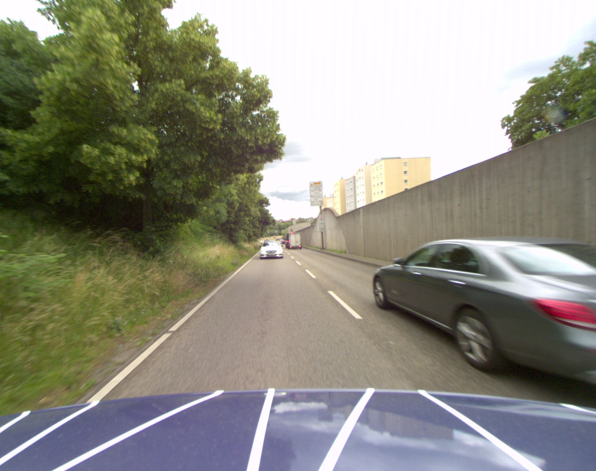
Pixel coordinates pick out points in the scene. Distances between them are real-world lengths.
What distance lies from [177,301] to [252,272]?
7329mm

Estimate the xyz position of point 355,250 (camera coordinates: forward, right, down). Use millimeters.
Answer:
(22078, 4020, 1179)

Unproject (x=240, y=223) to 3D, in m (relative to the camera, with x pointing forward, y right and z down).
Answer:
(28.62, -5.85, -1.14)

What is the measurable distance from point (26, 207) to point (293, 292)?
858cm

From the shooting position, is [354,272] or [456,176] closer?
[456,176]

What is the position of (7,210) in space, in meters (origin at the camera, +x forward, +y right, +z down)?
(7.99, -8.72, -0.76)

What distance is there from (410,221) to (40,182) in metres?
12.9

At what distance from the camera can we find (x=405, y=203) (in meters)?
13.3

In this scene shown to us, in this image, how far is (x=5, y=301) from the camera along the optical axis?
3667mm

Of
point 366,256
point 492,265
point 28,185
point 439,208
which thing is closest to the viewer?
point 492,265

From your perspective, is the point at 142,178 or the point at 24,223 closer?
the point at 24,223

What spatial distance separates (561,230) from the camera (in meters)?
6.34

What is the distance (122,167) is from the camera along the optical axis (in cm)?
636

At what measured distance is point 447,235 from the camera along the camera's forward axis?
10.2m

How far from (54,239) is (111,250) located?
5.52 ft

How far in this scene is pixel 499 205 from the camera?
26.1 ft

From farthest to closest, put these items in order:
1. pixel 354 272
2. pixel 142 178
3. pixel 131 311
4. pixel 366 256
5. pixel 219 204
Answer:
1. pixel 219 204
2. pixel 366 256
3. pixel 354 272
4. pixel 142 178
5. pixel 131 311

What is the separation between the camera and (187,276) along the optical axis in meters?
9.67

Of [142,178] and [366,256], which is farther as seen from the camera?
[366,256]

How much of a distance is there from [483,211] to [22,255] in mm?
11002

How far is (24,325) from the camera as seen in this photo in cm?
399

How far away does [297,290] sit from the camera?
9.25m

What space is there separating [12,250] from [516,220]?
1119 cm
